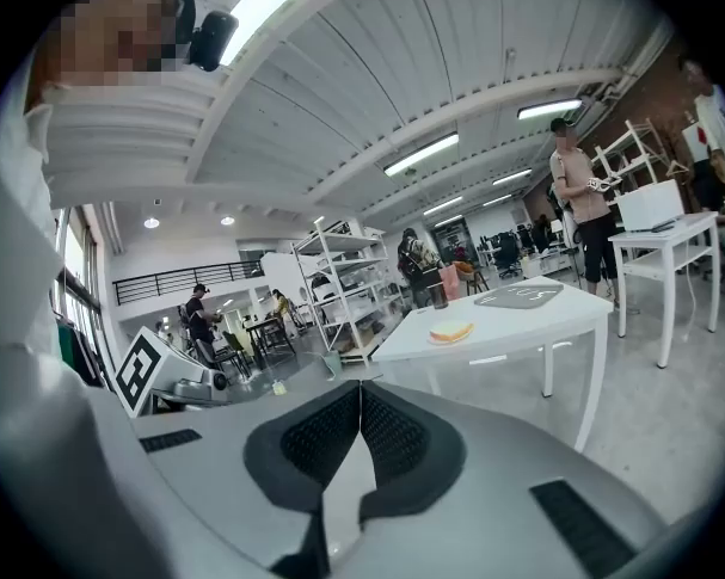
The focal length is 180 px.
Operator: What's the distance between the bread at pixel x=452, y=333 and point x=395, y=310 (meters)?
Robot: 3.817m
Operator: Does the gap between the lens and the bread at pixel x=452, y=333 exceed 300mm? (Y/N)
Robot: Y
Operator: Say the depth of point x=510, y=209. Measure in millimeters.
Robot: 4440mm
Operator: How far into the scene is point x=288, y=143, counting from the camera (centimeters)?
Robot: 190.7cm
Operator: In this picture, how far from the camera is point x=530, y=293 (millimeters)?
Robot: 616mm
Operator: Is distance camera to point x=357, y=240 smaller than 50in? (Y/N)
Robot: N
